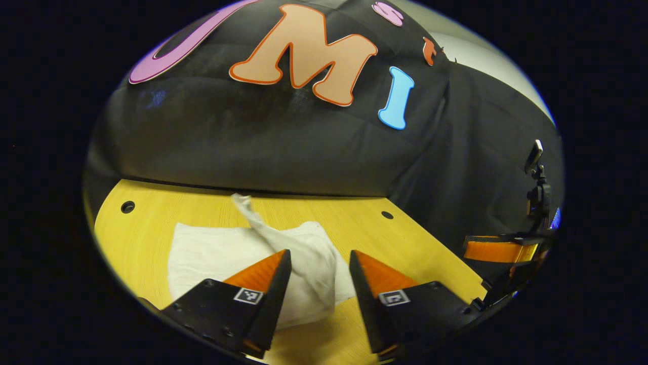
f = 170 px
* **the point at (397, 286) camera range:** 7.7 centimeters
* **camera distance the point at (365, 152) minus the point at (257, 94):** 21.6 centimeters
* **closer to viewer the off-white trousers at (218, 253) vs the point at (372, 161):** the off-white trousers at (218, 253)
